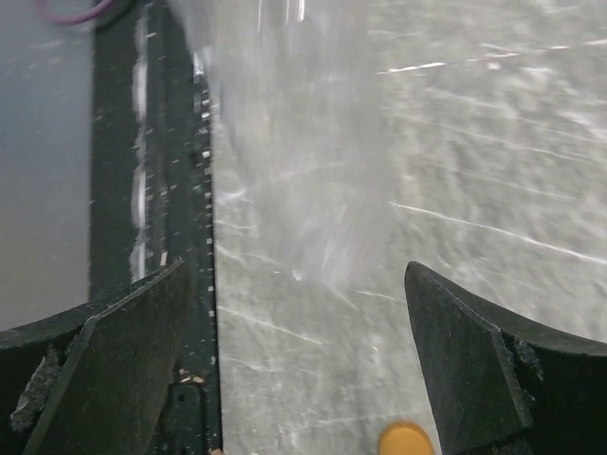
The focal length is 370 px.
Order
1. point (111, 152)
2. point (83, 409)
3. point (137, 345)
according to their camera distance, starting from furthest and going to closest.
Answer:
point (111, 152) → point (137, 345) → point (83, 409)

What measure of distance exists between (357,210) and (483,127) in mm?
127

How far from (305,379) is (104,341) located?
0.766 ft

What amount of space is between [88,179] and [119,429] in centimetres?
31.4

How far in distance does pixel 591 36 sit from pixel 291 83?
257mm

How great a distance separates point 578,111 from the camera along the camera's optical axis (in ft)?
0.99

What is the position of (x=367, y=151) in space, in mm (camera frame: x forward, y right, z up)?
(321, 49, 64)

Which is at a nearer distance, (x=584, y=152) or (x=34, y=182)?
(x=584, y=152)

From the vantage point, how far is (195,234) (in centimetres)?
32.8

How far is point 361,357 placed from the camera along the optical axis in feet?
0.97

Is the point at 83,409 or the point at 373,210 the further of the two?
the point at 373,210

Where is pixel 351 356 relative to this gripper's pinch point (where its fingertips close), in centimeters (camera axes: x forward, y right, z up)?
(14.6, 3.8, -8.6)

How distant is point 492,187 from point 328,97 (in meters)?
0.16

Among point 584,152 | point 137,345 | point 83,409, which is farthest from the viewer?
point 584,152

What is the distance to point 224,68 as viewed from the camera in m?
0.35

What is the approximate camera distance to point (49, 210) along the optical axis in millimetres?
349

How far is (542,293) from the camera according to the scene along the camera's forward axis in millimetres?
284

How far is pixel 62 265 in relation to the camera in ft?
1.11

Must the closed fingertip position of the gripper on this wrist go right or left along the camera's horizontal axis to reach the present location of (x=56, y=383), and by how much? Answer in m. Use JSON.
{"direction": "left", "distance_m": 0.045}

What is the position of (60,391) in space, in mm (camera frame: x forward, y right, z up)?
(74, -50, -33)

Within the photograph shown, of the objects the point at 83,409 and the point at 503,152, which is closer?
the point at 83,409

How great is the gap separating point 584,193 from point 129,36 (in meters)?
0.44

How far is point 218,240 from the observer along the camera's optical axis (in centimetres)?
32.6

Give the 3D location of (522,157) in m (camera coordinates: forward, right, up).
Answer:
(0.303, 0.173, 0.056)

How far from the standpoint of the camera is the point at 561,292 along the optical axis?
0.28 metres

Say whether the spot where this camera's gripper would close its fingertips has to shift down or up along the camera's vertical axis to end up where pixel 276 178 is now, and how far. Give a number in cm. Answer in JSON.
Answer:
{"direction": "up", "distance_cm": 6.0}

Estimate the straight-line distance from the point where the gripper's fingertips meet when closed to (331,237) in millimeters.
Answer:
165
